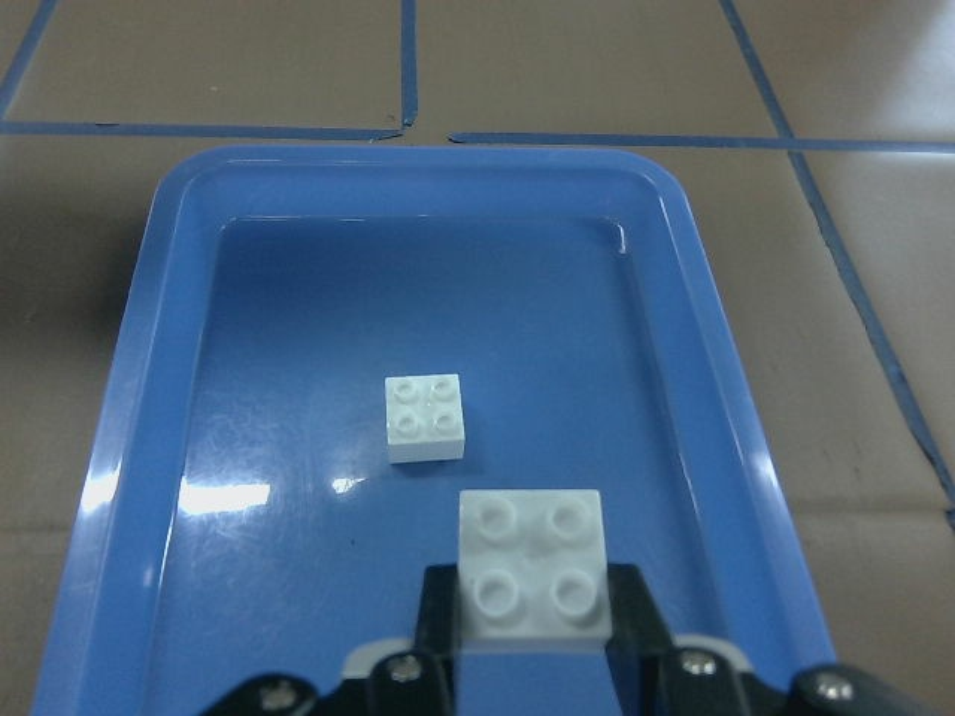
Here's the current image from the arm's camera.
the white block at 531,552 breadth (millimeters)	31
